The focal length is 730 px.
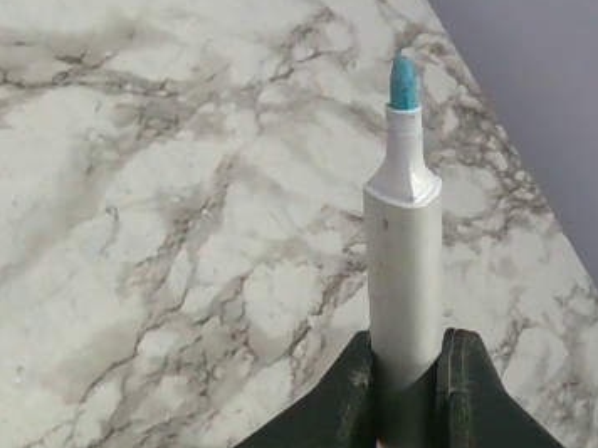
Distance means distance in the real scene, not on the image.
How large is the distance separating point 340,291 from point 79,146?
178 mm

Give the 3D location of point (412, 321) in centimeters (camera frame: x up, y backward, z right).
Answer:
(-1.6, -12.0, 1.9)

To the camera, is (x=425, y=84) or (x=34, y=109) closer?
(x=34, y=109)

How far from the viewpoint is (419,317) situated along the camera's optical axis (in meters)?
0.120

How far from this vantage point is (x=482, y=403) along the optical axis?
0.097 meters

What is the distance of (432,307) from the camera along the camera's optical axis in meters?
0.120

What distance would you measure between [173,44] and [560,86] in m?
0.427

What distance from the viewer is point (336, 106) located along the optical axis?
0.569m

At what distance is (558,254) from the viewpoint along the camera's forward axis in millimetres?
699

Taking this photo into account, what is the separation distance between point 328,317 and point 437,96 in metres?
0.295

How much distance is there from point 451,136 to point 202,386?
36.7 cm

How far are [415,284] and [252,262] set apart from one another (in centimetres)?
33.5

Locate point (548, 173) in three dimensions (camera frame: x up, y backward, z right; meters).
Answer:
(0.056, -0.770, 0.273)

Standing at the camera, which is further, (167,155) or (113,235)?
(167,155)

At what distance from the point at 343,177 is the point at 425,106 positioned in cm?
16.2

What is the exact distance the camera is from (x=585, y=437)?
593 mm

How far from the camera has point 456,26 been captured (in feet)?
2.577

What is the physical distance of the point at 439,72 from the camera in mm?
698

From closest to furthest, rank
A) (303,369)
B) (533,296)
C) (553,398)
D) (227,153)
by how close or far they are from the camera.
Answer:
(303,369) → (227,153) → (553,398) → (533,296)

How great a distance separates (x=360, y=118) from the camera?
581 mm

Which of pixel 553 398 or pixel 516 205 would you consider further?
pixel 516 205

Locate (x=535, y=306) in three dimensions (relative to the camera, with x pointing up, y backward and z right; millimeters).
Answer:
(-74, -629, 212)

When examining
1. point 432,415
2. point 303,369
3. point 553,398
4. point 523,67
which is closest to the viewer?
point 432,415
